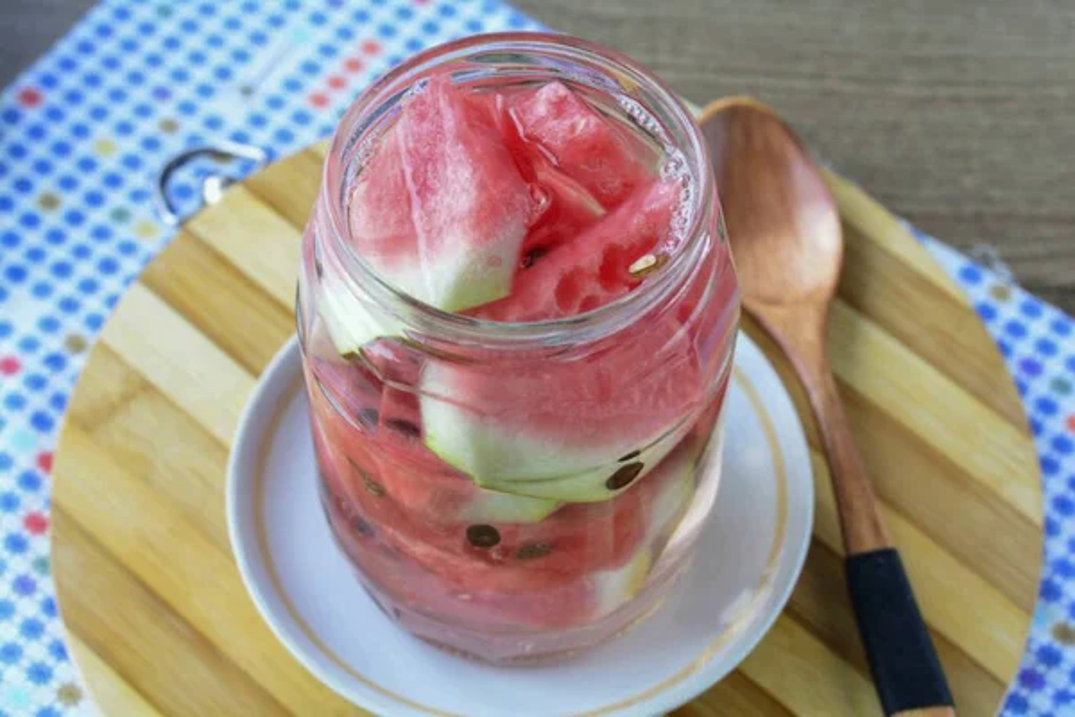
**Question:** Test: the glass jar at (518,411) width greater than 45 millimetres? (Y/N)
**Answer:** Y.

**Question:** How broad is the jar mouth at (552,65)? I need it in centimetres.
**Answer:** Just about 7.9 centimetres.

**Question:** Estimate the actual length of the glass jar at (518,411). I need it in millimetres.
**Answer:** I'd guess 125 millimetres.

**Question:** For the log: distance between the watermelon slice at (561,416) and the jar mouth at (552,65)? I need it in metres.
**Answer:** approx 0.086 metres

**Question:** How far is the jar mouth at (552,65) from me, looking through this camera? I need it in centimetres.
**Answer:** 41.2 centimetres.

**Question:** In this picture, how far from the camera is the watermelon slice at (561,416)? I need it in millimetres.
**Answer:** 367 millimetres or so.

